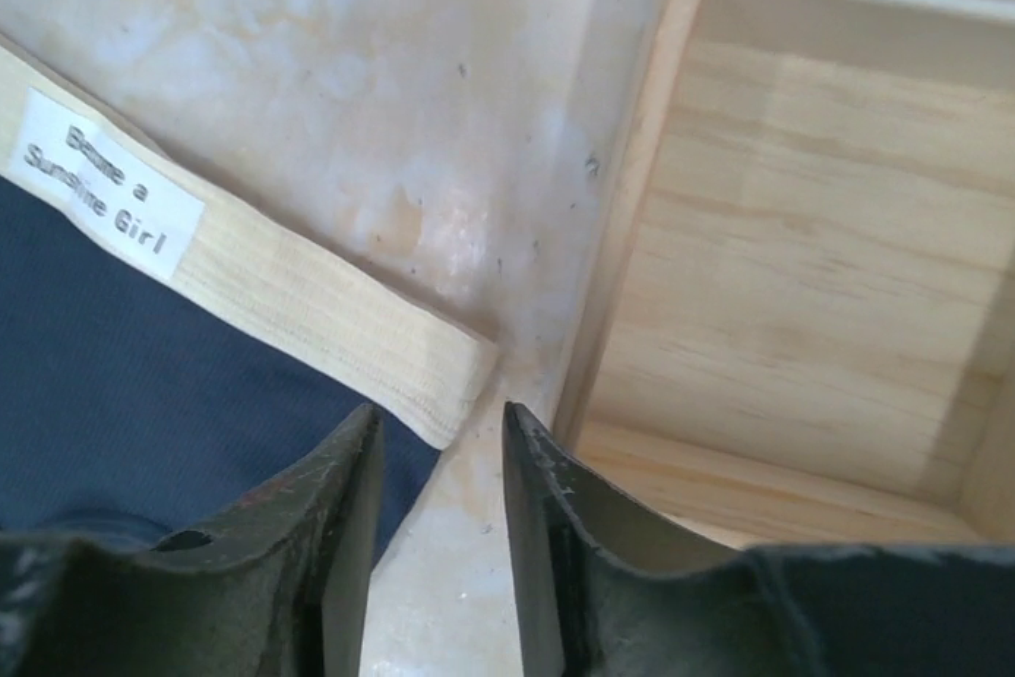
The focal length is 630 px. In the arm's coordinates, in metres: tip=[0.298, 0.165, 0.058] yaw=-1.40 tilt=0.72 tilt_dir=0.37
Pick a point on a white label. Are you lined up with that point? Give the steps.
White label: at (133, 208)
Going straight down, the gripper lands at: (470, 374)
Gap right in the picture ≈ -0.099 m
Gap up in the picture ≈ 0.050 m
Picture right, in the arm's axes = (cos(yaw), sin(yaw)) = (cos(-1.40), sin(-1.40)) = (0.170, -0.985)
Picture up, in the arm's axes = (-sin(yaw), cos(yaw)) = (0.985, 0.170)
Move = gap right * picture right + gap up * picture up = -0.099 * (0.170, -0.985) + 0.050 * (0.985, 0.170) = (0.032, 0.106) m
Target = tip + move = (0.298, 0.165) + (0.032, 0.106) = (0.330, 0.271) m
Distance to move = sqrt(0.032^2 + 0.106^2) = 0.111 m
Lined up (within 0.02 m)? 0.111 >= 0.02, so no
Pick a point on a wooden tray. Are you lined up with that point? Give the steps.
Wooden tray: at (822, 391)
Going straight down, the gripper lands at: (470, 374)
Gap right in the picture ≈ 0.098 m
Gap up in the picture ≈ 0.000 m
Picture right, in the arm's axes = (cos(yaw), sin(yaw)) = (cos(-1.40), sin(-1.40)) = (0.170, -0.985)
Picture up, in the arm's axes = (-sin(yaw), cos(yaw)) = (0.985, 0.170)
Move = gap right * picture right + gap up * picture up = 0.098 * (0.170, -0.985) + 0.000 * (0.985, 0.170) = (0.017, -0.097) m
Target = tip + move = (0.298, 0.165) + (0.017, -0.097) = (0.315, 0.068) m
Distance to move = sqrt(0.017^2 + (-0.097)^2) = 0.098 m
Lined up (within 0.02 m)? 0.098 >= 0.02, so no
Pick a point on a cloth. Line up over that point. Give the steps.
Cloth: at (60, 402)
Going straight down, the gripper lands at: (470, 374)
Gap right in the picture ≈ -0.137 m
Gap up in the picture ≈ -0.014 m
Picture right, in the arm's axes = (cos(yaw), sin(yaw)) = (cos(-1.40), sin(-1.40)) = (0.170, -0.985)
Picture up, in the arm's axes = (-sin(yaw), cos(yaw)) = (0.985, 0.170)
Move = gap right * picture right + gap up * picture up = -0.137 * (0.170, -0.985) + (-0.014) * (0.985, 0.170) = (-0.037, 0.133) m
Target = tip + move = (0.298, 0.165) + (-0.037, 0.133) = (0.261, 0.298) m
Distance to move = sqrt((-0.037)^2 + 0.133^2) = 0.138 m
Lined up before the move (within 0.02 m)? 0.138 >= 0.02, so no
